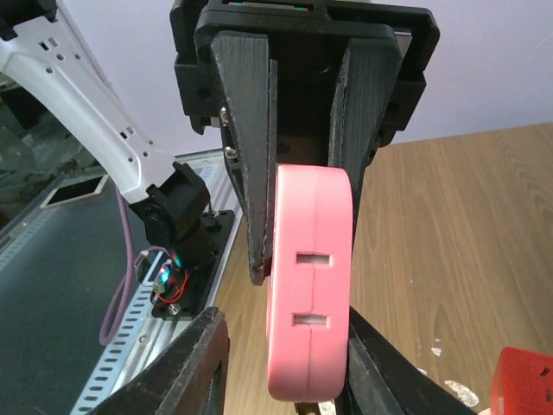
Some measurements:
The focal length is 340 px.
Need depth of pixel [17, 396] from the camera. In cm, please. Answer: 40.7
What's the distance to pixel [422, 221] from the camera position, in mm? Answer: 448
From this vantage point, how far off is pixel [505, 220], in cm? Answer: 41.3
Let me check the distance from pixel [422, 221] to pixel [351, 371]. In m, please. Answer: 0.414
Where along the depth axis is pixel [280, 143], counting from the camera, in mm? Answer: 160
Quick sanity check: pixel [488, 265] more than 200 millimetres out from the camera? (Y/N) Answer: Y
